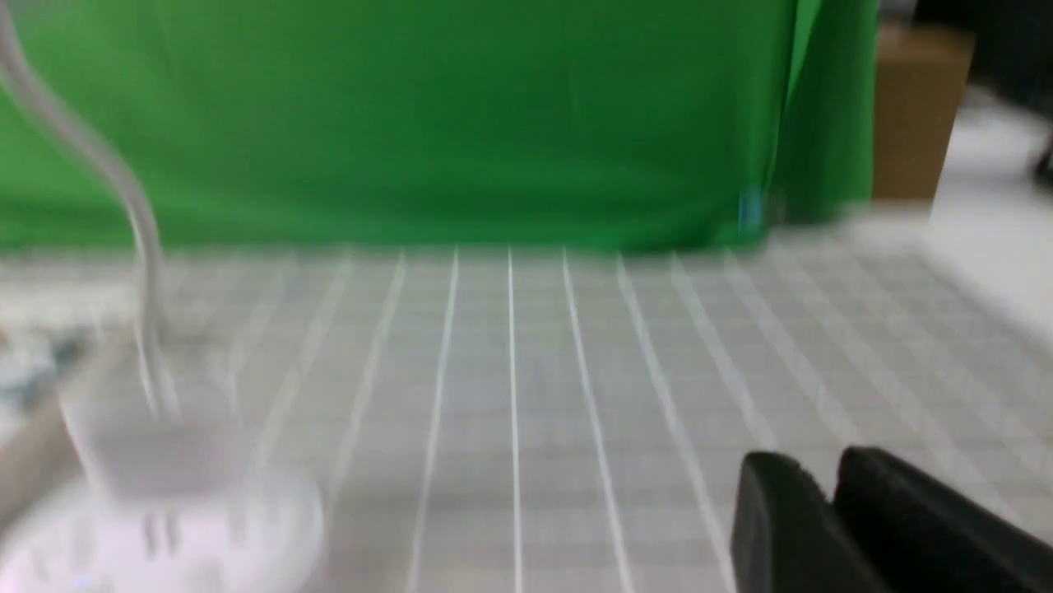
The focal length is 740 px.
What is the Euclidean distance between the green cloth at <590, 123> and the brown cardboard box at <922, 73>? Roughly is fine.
335 mm
